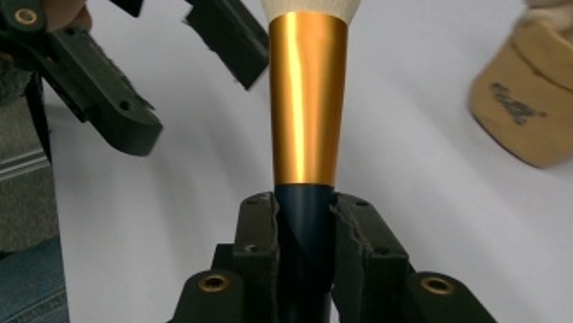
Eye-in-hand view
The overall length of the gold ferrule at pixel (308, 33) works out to 38 millimetres.
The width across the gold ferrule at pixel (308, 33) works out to 17 millimetres.
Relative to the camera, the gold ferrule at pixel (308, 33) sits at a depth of 85 millimetres.
